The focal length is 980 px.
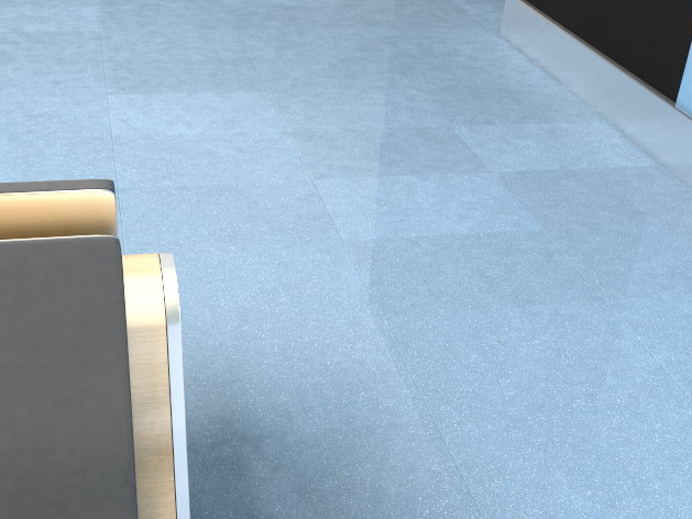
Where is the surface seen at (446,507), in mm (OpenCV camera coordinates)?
(232, 575, 2254)

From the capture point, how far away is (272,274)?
10.3 feet

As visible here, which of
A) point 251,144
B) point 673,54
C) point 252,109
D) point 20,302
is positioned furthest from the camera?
point 673,54

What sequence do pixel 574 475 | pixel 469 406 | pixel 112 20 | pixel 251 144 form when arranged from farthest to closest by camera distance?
pixel 112 20
pixel 251 144
pixel 469 406
pixel 574 475

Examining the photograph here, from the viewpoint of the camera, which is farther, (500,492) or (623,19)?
(623,19)

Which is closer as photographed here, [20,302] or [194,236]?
[20,302]

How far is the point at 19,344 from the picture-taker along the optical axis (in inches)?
55.3

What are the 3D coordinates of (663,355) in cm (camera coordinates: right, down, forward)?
(93, 28, 288)

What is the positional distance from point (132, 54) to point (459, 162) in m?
1.91

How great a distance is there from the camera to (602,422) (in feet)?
8.46

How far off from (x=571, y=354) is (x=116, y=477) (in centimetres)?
170

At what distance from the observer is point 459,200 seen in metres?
3.70

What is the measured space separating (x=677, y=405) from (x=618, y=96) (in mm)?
2143

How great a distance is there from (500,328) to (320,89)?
2087mm

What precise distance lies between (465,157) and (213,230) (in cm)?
123

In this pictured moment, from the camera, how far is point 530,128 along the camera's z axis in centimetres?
442

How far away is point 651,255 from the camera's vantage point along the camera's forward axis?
11.2ft

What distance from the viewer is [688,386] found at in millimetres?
2753

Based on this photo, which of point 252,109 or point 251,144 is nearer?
point 251,144

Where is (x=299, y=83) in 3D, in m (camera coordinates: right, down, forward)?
(-0.22, -0.85, 4.73)

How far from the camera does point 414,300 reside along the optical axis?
305cm

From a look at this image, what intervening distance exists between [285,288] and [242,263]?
0.67 feet

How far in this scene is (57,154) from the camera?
3.82m
